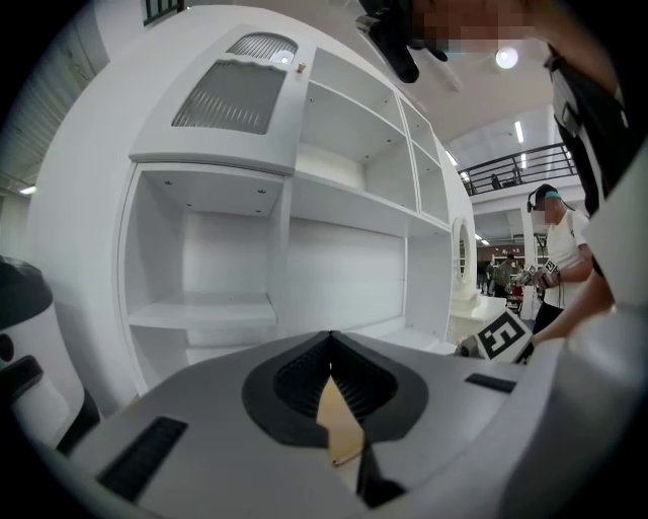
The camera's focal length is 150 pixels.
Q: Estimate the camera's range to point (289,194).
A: Roughly 24.9 centimetres.
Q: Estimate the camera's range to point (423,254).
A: Roughly 68.6 centimetres.
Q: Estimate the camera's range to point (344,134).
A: Roughly 46.0 centimetres.
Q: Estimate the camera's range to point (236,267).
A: Roughly 42.2 centimetres.
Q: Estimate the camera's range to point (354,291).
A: Roughly 62.9 centimetres.
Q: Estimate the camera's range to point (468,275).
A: Roughly 125.7 centimetres.
